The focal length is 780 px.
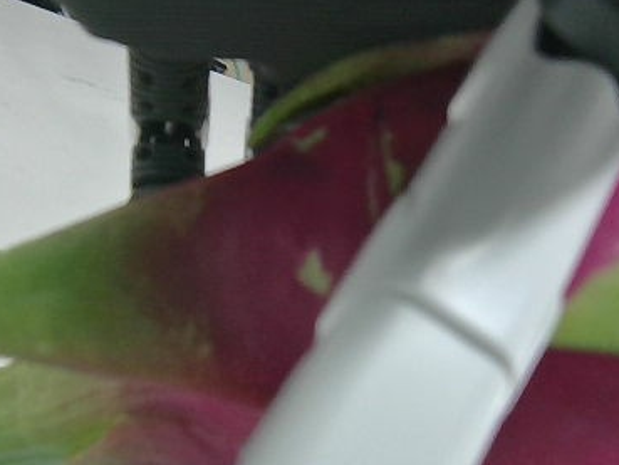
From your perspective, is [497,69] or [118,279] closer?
[497,69]

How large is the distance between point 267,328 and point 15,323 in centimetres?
3.7

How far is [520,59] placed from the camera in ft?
0.242

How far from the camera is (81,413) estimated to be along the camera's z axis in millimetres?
135

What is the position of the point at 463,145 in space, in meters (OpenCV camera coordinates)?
(0.015, -0.008, 0.074)

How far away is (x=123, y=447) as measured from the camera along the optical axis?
12.4cm

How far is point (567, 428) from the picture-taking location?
9.0cm

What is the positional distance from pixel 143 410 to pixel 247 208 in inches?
1.80

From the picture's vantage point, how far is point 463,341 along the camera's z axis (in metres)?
0.068

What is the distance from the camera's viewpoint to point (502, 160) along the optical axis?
0.233 ft

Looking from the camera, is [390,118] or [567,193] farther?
[390,118]

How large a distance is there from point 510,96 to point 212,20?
3.9cm

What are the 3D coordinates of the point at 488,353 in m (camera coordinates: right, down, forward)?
(0.016, 0.011, 0.068)

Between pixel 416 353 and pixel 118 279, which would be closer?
pixel 416 353

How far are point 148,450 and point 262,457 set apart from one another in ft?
0.196

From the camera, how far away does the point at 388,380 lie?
0.067 metres

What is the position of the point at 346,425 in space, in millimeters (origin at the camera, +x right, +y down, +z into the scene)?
(3, 16, 65)

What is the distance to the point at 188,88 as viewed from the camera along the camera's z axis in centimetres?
15.5

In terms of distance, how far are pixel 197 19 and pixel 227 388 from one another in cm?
4.5

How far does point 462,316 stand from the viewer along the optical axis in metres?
0.067
